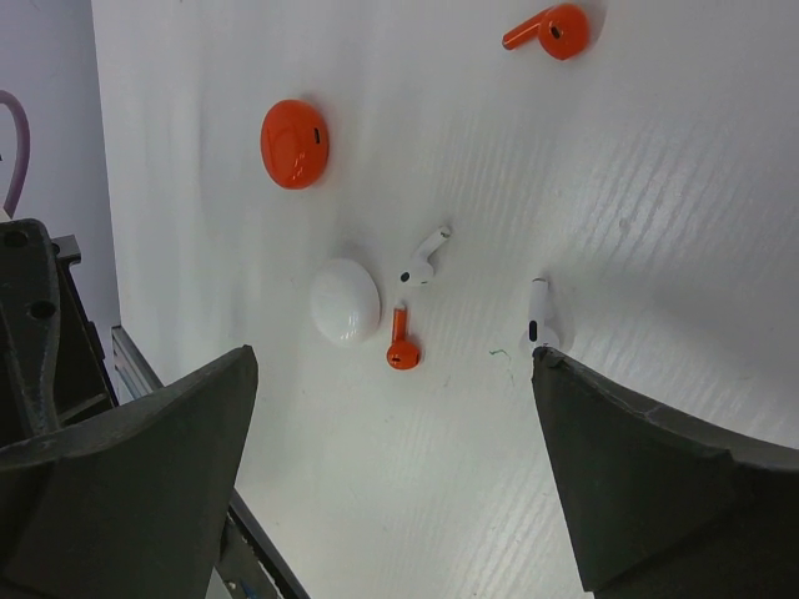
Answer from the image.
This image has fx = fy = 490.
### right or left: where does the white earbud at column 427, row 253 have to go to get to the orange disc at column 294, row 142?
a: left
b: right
a

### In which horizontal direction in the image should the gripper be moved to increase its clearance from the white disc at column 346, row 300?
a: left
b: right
b

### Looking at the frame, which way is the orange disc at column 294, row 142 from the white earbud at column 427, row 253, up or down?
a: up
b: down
a

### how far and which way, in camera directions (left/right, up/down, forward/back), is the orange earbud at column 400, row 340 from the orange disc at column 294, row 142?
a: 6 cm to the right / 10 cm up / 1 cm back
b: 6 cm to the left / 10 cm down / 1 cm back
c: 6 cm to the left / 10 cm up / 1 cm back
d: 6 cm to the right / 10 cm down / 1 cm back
d

